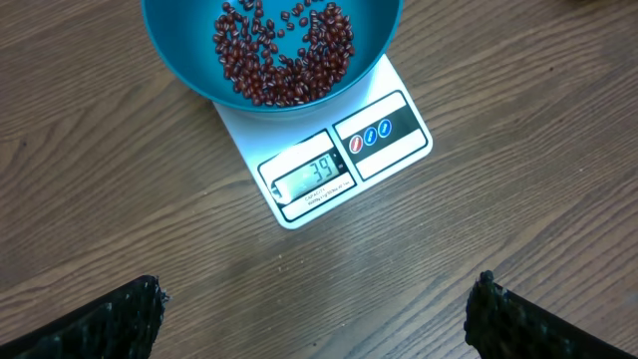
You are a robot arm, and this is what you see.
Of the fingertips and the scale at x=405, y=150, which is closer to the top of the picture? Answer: The scale at x=405, y=150.
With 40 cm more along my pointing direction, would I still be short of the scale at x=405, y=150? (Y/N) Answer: N.
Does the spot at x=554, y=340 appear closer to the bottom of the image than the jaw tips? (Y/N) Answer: Y.
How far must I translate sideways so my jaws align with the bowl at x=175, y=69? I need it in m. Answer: Left by 0.088 m.
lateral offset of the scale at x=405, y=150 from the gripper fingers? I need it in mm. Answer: Right by 73 mm.
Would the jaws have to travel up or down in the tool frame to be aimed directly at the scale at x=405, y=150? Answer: Down.
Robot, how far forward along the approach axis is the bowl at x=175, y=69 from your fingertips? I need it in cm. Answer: 13.6 cm.
